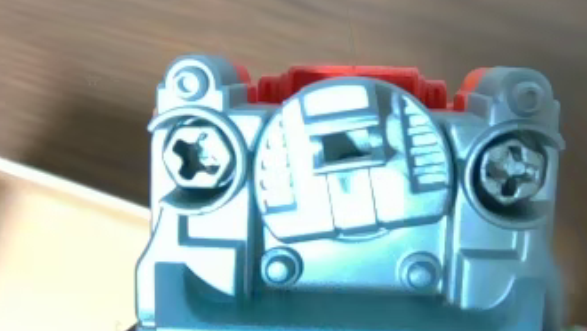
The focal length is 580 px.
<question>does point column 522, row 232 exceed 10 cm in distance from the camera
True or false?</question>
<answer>false</answer>
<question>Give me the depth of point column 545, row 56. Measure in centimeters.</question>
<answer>Somewhere near 33.1 cm.</answer>
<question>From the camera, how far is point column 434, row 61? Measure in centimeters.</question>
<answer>Roughly 33.9 cm.</answer>
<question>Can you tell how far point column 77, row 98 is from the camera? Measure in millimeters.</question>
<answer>Somewhere near 361 mm.</answer>
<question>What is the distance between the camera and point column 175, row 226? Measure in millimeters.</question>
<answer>It's 72 mm away.</answer>
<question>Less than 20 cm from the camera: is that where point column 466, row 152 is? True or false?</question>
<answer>true</answer>
